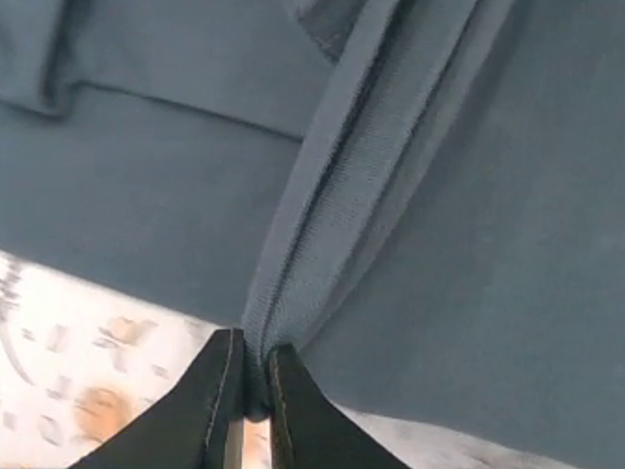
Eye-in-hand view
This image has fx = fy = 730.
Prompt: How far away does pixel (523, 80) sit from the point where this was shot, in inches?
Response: 8.5 inches

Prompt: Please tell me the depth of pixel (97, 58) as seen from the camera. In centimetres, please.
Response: 24.6 centimetres

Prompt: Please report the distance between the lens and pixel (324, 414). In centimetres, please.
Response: 9.9 centimetres

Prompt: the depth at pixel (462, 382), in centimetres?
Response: 21.5 centimetres

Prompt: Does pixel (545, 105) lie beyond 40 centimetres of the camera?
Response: no

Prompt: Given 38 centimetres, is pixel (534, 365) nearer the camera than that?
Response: yes

